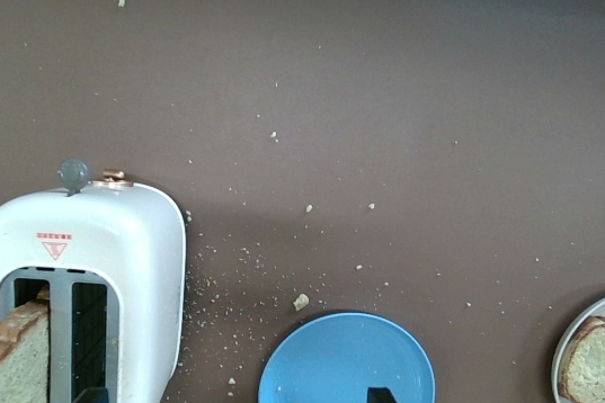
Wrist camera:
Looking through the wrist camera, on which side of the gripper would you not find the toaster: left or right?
right
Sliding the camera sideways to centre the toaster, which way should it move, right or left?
left
